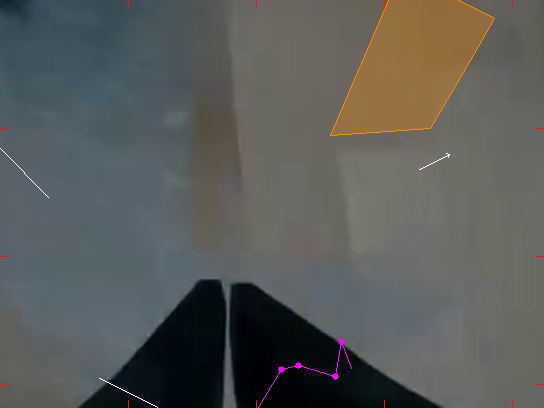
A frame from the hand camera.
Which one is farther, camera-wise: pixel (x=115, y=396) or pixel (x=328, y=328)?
pixel (x=328, y=328)
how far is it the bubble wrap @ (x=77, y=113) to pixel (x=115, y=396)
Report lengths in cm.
about 20.7 cm
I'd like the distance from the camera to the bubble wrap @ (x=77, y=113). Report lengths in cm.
about 24.7 cm
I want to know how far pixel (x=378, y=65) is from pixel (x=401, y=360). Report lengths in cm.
about 12.8 cm
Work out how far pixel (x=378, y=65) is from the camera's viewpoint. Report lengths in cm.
about 27.3 cm
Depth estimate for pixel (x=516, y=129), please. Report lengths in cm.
about 27.5 cm
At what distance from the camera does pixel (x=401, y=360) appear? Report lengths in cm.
about 24.4 cm
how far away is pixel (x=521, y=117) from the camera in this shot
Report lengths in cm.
about 27.7 cm
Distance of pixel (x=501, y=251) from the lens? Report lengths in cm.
about 26.1 cm
